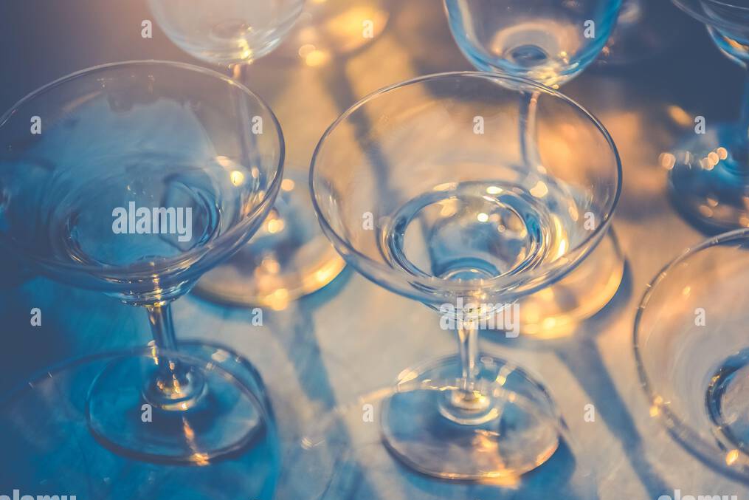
Is the gap between the camera and the glass stem @ x=466, y=385 smaller than 12 inches?
Answer:
nope
How far away from the viewer does the glass rim @ x=475, y=284 sit? Use a full sentence.
Answer:
From the lens, the glass rim @ x=475, y=284 is about 22 inches away.
How far into the scene is the stemmed glassware @ x=466, y=246, counting from the camera? Use a full sentence.
Answer:
In camera coordinates, the stemmed glassware @ x=466, y=246 has a depth of 25 inches.
What's the depth of point x=226, y=317 in this frame? Tell me briefly.
Answer:
From the lens, point x=226, y=317 is about 26 inches away.
Can you tell me which is farther away, point x=254, y=153 or point x=709, y=153? Use a full sentence.
Answer:
Depth comparison of point x=254, y=153 and point x=709, y=153: the farther is point x=709, y=153.
Say the depth of point x=255, y=39. Use a full sentence.
Answer:
From the viewpoint of this photo, point x=255, y=39 is 27 inches away.
I'm wondering how far the stemmed glassware @ x=466, y=246 is from the glass stem @ x=466, y=385. Use a full sentence.
Answer:
In the real scene, the glass stem @ x=466, y=385 and the stemmed glassware @ x=466, y=246 are separated by 2 inches, point to point.
